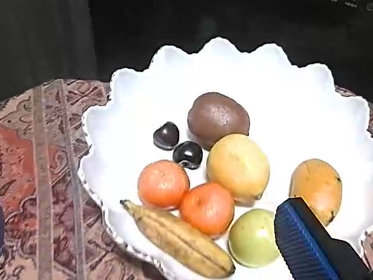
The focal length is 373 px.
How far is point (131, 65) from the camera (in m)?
0.696
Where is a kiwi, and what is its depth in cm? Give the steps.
Position in the image: (217, 119)
Endpoints: (188, 129), (243, 107)
Apparent span = sqrt((243 - 188)^2 + (129 - 107)^2) = 59 px
Real span: about 5.9 cm
Distance = focal length * real span / apparent span = 373 * 5.9 / 59 = 37.3 cm
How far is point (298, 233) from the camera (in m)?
0.095
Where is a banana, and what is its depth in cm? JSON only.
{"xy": [179, 239], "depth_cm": 27.0}
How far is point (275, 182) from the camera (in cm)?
34.6
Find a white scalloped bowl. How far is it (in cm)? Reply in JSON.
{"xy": [355, 124], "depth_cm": 33.1}
